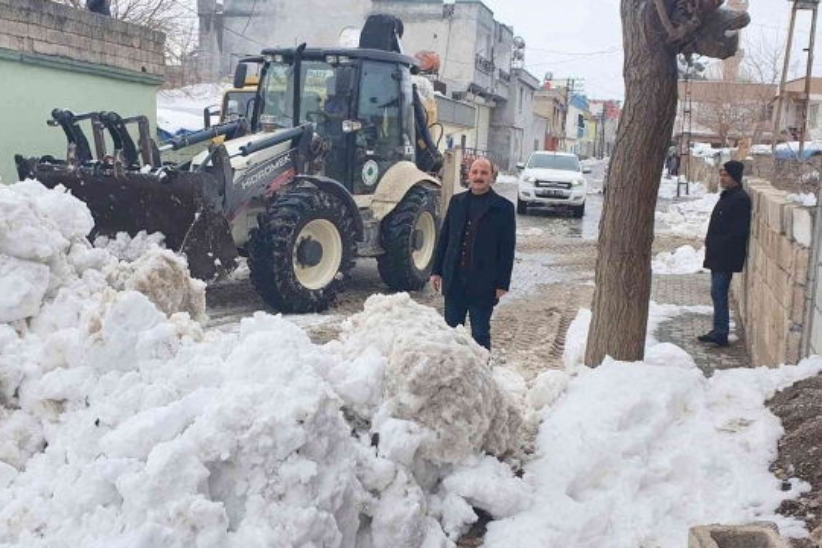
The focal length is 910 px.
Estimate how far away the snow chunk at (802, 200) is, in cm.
607.2
